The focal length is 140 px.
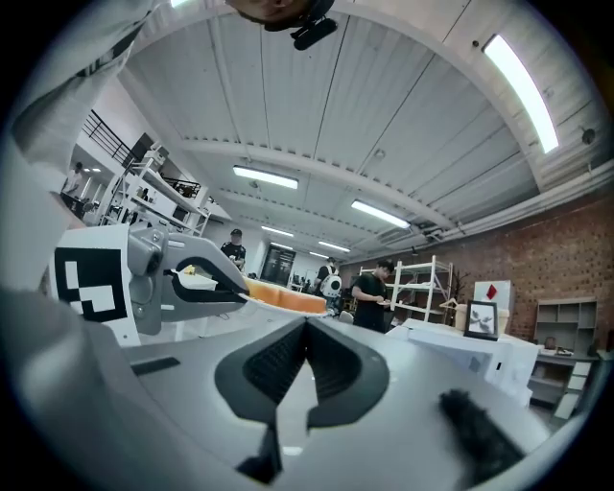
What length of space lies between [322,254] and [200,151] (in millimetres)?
4328

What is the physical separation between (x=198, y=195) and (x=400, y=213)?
470.9cm

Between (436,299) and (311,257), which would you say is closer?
(436,299)

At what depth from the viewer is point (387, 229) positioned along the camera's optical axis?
3.531 m

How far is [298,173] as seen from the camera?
7.899ft

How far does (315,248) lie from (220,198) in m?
3.468

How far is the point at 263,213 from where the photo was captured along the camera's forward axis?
436.9 centimetres

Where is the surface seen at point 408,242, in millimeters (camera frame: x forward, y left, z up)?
(3250, -2514, 118)

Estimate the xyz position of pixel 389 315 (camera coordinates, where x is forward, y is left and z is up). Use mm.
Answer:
(2324, -1497, -1280)

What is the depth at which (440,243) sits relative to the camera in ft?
8.505

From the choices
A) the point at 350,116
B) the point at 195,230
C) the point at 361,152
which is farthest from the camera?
the point at 195,230

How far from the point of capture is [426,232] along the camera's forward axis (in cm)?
266.3

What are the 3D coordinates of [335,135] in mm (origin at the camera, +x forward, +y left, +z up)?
(1542, -331, 1396)

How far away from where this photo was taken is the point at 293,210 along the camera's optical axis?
12.522 feet

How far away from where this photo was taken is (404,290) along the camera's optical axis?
3.208 metres

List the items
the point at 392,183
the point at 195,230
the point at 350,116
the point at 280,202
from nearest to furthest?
the point at 350,116
the point at 392,183
the point at 195,230
the point at 280,202

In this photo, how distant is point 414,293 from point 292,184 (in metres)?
3.591

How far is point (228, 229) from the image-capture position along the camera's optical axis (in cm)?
468.6

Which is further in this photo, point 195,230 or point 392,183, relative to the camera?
point 195,230

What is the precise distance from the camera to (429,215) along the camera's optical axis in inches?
87.84

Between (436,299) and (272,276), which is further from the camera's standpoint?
(272,276)

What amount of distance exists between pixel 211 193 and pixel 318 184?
316.8 cm

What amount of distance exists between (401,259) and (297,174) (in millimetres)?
3599
